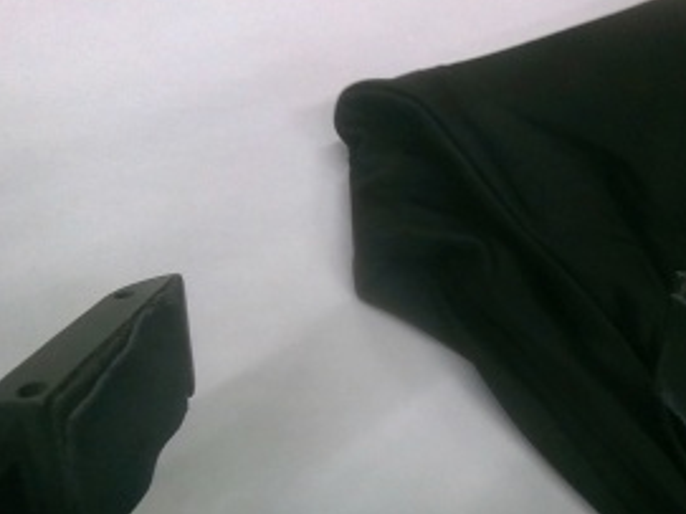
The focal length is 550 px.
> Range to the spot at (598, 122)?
0.168 m.
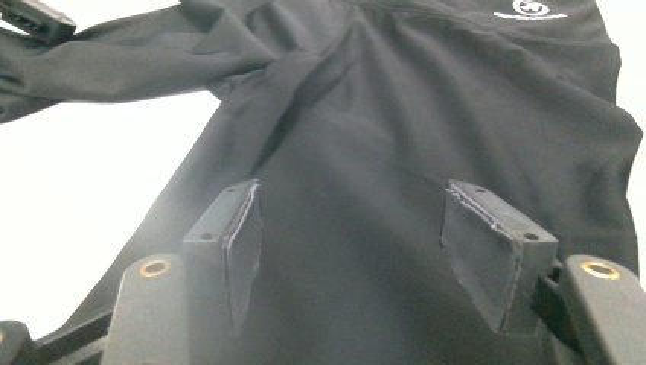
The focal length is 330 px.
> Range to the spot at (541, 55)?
0.233 m.
